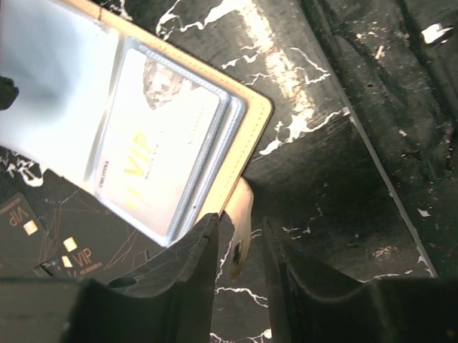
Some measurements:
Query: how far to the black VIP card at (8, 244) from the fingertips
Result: 223 mm
